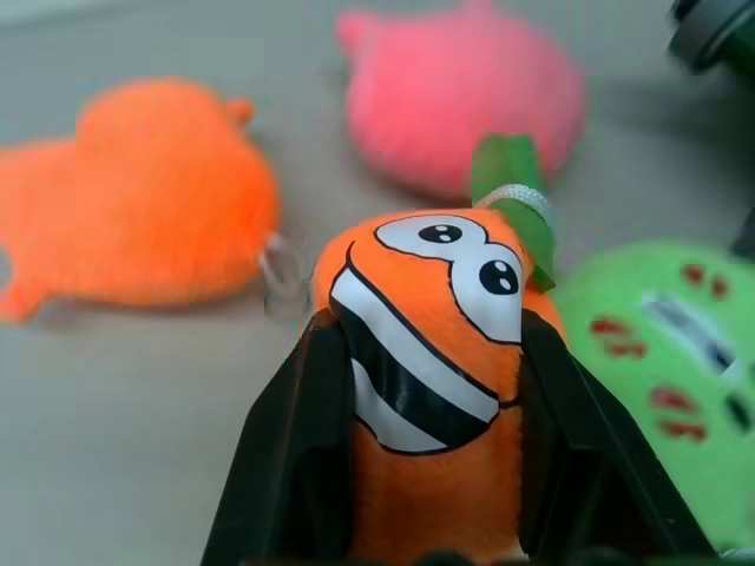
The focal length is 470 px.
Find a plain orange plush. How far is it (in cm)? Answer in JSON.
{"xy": [148, 209], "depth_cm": 14.7}
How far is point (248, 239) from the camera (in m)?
0.16
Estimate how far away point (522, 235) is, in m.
0.10
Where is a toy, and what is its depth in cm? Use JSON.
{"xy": [441, 79], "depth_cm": 16.7}
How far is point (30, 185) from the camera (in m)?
0.15
